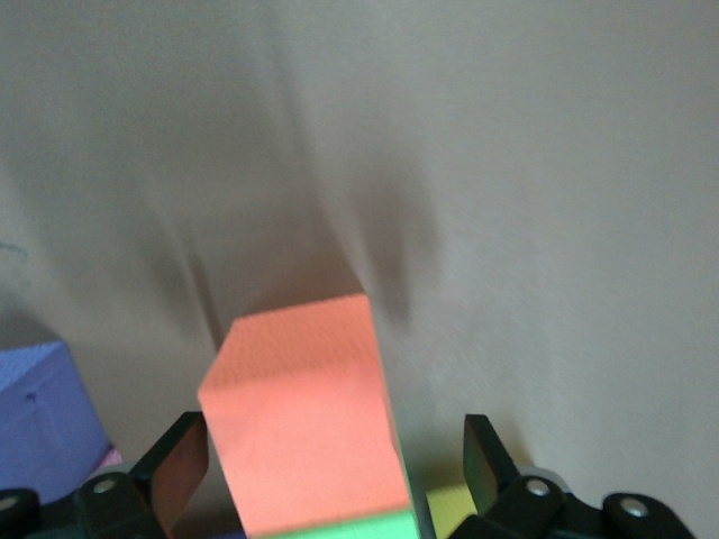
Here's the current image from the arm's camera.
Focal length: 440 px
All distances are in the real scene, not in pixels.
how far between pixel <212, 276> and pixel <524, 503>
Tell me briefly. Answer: Just about 5.6 inches.
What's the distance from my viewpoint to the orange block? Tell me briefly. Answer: I'd estimate 5.3 inches.
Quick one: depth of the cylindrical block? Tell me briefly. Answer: I can't spot any cylindrical block.
